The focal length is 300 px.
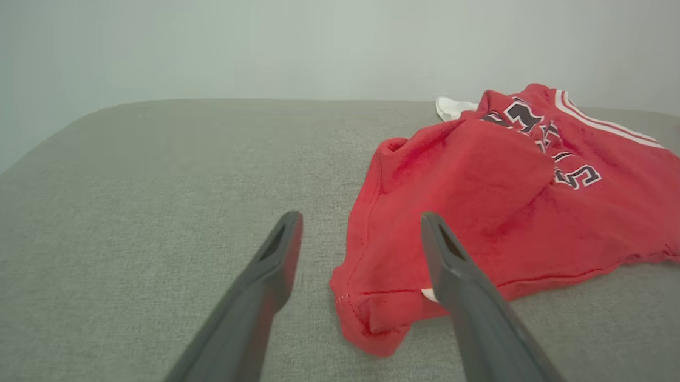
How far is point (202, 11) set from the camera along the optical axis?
0.537 meters

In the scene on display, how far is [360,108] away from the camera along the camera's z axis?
0.400 meters

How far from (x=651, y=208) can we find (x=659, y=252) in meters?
0.057

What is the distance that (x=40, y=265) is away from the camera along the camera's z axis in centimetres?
19.4

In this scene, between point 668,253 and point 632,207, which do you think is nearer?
point 668,253

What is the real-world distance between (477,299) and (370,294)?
0.299 feet

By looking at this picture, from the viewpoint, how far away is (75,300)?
0.571 ft

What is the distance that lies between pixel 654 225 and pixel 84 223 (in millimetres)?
447

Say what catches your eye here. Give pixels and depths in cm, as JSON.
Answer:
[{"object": "red jersey", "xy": [508, 212], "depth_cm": 19.9}]

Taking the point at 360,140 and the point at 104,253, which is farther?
the point at 360,140

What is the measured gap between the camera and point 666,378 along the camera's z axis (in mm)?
145

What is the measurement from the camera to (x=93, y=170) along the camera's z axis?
28.2 cm

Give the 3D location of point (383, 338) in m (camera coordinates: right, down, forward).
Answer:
(0.024, 0.080, 0.152)

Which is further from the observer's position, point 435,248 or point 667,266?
point 667,266

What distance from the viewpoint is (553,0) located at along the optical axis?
56.1 cm

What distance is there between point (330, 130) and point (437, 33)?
0.396m

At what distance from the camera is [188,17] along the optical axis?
54.0 centimetres

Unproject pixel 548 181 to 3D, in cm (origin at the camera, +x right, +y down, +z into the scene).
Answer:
(15.8, -0.8, 21.4)
